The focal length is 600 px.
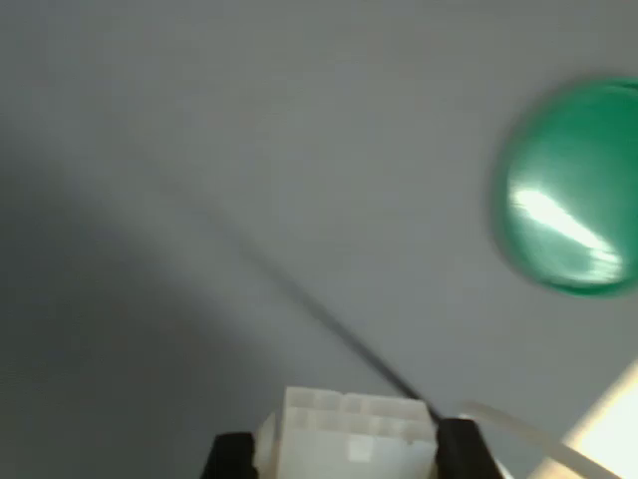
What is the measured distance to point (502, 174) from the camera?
0.256 metres

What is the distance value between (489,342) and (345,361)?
67 mm

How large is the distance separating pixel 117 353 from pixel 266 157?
9.4cm

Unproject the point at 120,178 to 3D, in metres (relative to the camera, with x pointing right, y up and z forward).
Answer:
(-0.073, 0.022, 0.224)

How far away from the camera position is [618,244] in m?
0.272

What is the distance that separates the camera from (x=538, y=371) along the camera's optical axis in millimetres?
278

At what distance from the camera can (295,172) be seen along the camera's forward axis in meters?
0.238

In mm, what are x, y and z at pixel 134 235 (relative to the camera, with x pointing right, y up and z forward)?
(-69, 1, 228)

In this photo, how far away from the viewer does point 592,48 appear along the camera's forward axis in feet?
0.846

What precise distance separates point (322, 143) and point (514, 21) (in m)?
0.093

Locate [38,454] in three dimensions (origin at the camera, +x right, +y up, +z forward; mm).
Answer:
(-106, -81, 231)

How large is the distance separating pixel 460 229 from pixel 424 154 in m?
0.036

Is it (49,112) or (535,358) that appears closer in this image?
(49,112)

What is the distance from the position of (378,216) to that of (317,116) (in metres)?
0.048

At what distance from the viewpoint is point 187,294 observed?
235mm

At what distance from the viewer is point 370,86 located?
0.240m

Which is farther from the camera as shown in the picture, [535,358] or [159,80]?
[535,358]

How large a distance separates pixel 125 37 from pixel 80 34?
0.015 m

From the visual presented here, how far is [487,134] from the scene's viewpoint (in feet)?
0.831

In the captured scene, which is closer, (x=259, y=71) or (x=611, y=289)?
(x=259, y=71)

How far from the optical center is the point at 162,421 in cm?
24.0
